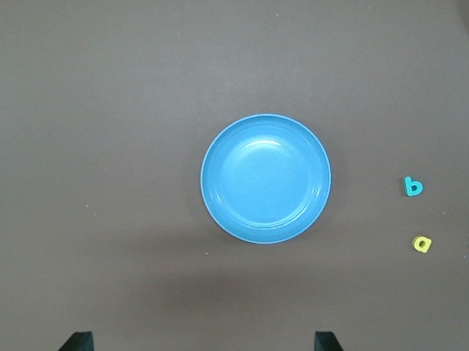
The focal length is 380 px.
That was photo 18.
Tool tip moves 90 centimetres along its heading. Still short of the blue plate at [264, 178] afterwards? No
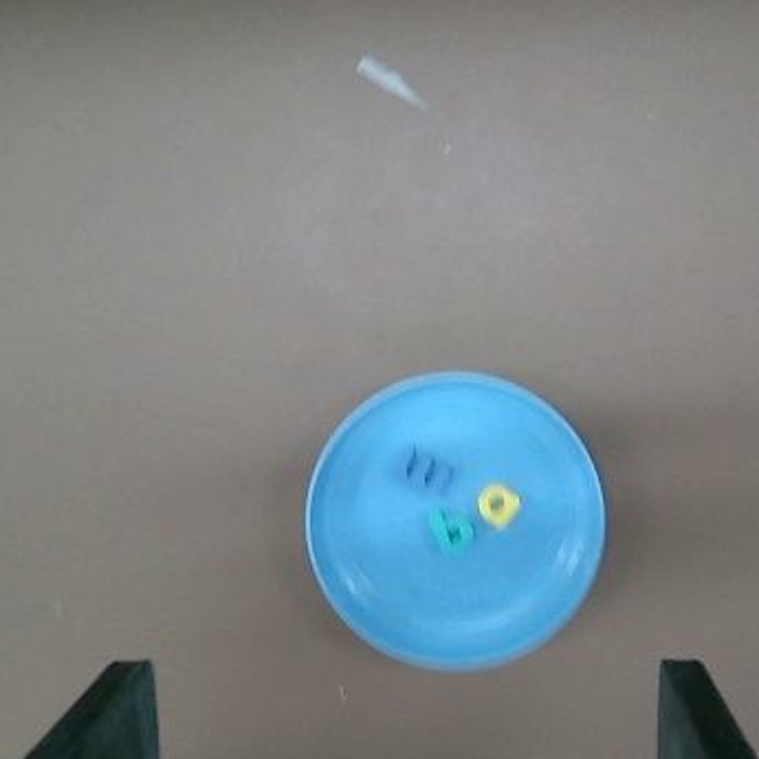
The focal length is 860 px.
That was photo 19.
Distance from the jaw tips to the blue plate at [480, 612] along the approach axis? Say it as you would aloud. Forty-one centimetres
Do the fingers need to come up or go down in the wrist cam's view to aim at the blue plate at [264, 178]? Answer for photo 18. Up
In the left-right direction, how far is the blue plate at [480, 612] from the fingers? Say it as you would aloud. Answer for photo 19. Two centimetres to the right
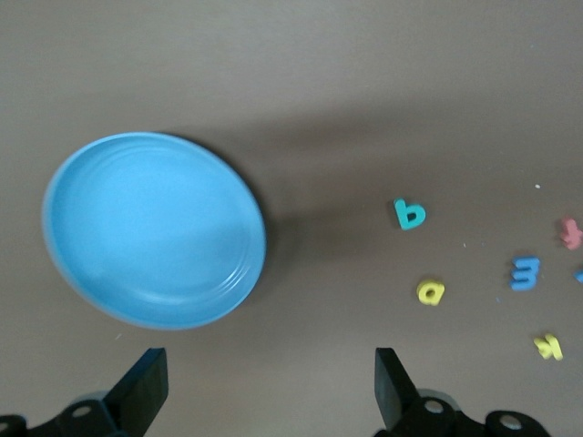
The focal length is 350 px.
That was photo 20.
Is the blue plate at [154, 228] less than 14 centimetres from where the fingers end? No
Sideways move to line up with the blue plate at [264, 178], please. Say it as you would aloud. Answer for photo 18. Seven centimetres to the right
